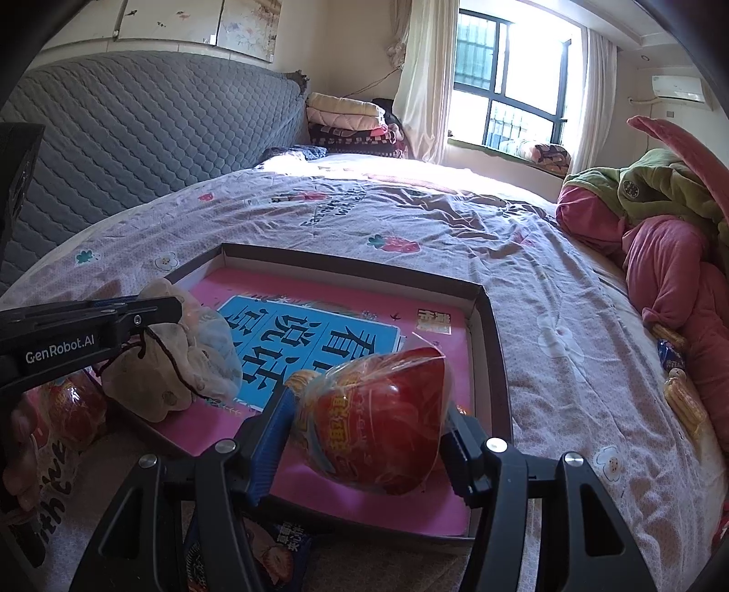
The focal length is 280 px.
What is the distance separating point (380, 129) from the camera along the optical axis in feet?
4.945

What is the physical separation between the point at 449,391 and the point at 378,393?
24 millimetres

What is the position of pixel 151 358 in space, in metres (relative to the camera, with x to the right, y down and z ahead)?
(-0.107, 0.020, 0.112)

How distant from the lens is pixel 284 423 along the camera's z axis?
95mm

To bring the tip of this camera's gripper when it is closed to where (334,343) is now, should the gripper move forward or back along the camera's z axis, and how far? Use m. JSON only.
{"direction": "forward", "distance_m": 0.084}

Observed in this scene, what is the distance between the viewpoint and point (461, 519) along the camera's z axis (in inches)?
4.13

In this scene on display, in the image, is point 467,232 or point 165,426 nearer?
point 165,426

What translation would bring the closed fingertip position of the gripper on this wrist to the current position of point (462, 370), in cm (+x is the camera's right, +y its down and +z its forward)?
(7.2, 0.1, 6.5)

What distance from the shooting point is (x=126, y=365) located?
0.351 feet

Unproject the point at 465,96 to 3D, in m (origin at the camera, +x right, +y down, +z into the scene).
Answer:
(1.188, -2.551, 2.290)

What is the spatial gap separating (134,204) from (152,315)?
0.768 m

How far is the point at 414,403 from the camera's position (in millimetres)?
85

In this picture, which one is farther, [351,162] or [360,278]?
[351,162]

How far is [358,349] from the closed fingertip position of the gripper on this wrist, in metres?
0.082

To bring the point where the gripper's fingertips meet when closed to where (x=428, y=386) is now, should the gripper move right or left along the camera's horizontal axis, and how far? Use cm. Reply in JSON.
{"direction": "right", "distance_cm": 2.0}

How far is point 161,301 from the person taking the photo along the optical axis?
0.408ft

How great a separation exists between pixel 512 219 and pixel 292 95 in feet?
4.854

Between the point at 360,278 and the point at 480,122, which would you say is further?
the point at 480,122

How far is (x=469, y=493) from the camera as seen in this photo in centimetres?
6.1

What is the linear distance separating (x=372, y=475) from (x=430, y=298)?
20.9cm

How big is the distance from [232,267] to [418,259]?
0.778ft

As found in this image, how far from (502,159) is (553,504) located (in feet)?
9.509

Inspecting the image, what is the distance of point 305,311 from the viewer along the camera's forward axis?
0.803 ft

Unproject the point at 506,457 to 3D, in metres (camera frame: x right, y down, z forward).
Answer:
(0.042, 0.040, 0.066)

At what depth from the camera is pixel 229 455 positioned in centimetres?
6.8

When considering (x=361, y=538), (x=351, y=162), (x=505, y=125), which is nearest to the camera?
(x=361, y=538)

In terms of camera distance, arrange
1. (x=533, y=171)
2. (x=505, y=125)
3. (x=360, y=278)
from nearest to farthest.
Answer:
(x=360, y=278), (x=533, y=171), (x=505, y=125)
